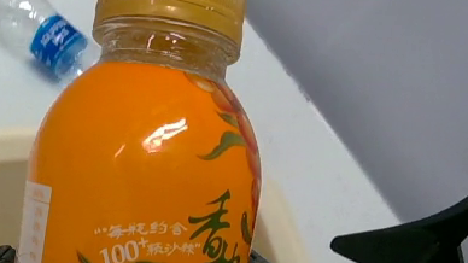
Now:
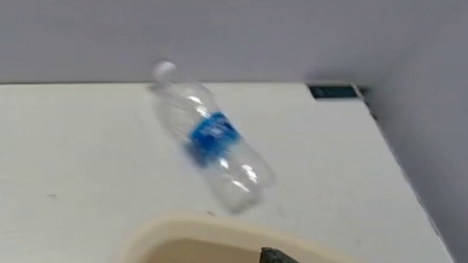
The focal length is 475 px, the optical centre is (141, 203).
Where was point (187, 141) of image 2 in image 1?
[30, 56]
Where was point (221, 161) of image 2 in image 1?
[73, 69]
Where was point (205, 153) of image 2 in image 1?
[52, 65]
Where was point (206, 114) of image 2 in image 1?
[43, 20]
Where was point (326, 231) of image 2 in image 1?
hidden
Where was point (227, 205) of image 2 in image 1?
hidden
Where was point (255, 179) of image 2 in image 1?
hidden
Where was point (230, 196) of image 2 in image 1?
hidden
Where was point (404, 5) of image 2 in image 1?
out of view
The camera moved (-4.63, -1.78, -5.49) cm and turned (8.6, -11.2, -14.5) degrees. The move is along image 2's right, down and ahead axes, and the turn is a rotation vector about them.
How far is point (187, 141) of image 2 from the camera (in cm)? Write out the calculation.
Same point in image 1: (30, 56)
Lens distortion: small
With the camera's turn undone = (30, 56) rotated by (-8.6, 11.2, 14.5) degrees = (155, 122)
Shift in x = 155 - 187 = -32 px
Pixels from centre = 155 - 141 = 14 px
Depth = (focal length * move right - pixels from centre * move ahead) / shift = (475 * (-4.63) - 14 * (-5.49)) / (-32) = (-2199.25 - (-76.86)) / (-32) = -2122.39 / (-32) = 66.3 cm
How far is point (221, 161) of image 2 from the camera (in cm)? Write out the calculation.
Same point in image 1: (73, 69)
Lens distortion: small
With the camera's turn undone = (73, 69) rotated by (-8.6, 11.2, 14.5) degrees = (192, 142)
Shift in x = 192 - 221 = -29 px
Pixels from centre = 192 - 141 = 51 px
Depth = (focal length * move right - pixels from centre * move ahead) / shift = (475 * (-4.63) - 51 * (-5.49)) / (-29) = (-2199.25 - (-279.99)) / (-29) = -1919.26 / (-29) = 66.2 cm
